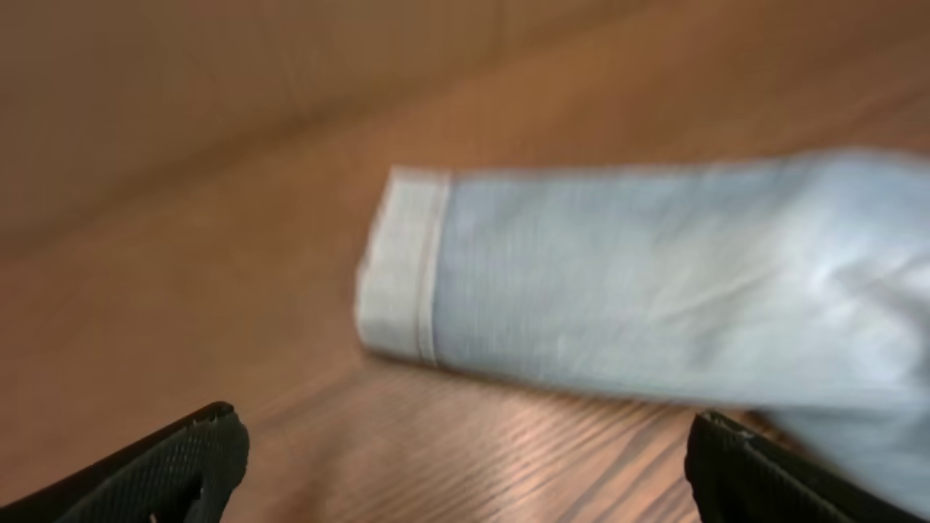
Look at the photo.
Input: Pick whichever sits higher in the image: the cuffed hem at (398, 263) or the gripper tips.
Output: The cuffed hem at (398, 263) is higher in the image.
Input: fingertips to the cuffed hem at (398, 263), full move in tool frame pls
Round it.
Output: It's 3 centimeters to the left, 3 centimeters down and 13 centimeters forward in the gripper's frame.
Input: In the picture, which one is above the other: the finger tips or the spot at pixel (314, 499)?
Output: The finger tips appear above the spot at pixel (314, 499) in the picture.
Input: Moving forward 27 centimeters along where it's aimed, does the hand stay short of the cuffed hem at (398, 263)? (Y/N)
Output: N
